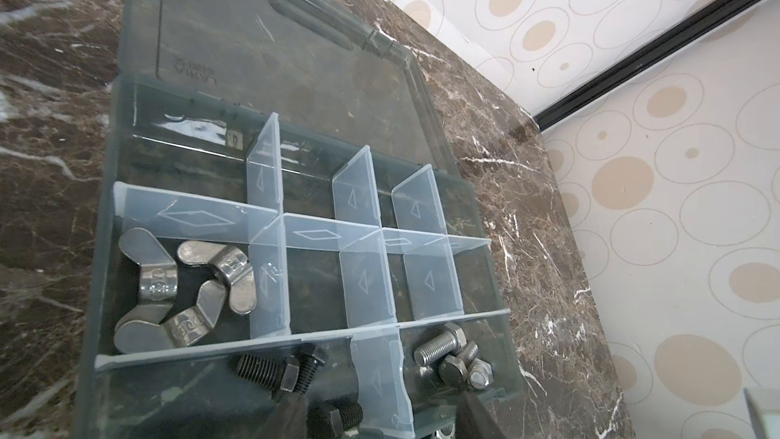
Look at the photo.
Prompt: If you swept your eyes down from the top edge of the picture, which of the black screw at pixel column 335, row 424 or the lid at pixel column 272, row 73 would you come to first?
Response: the lid

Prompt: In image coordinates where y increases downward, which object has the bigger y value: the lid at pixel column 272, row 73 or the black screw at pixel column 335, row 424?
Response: the black screw

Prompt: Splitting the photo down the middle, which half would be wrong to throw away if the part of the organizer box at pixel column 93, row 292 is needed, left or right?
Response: left

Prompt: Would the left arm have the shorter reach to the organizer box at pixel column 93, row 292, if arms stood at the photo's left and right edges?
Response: yes

